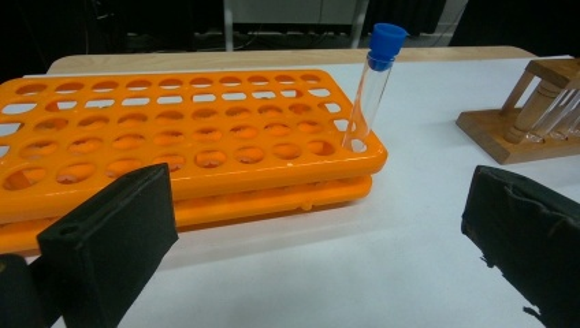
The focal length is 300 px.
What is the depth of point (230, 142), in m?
0.181
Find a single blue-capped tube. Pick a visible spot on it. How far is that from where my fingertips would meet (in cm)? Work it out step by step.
Where the fingertips would meet: at (315, 184), depth ≈ 11.4 cm
Single blue-capped tube: at (370, 85), depth ≈ 16.3 cm
Forward = object depth − fingertip depth = 16.3 − 11.4 = 4.9 cm
Right of the fingertips ≈ 3.4 cm
Down from the fingertips ≈ -5.1 cm
Total distance = √(forward² + right² + down²) = √(4.9² + 3.4² + (-5.1)²) = 7.8 cm
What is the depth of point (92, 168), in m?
0.158
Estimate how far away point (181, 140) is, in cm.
18.3
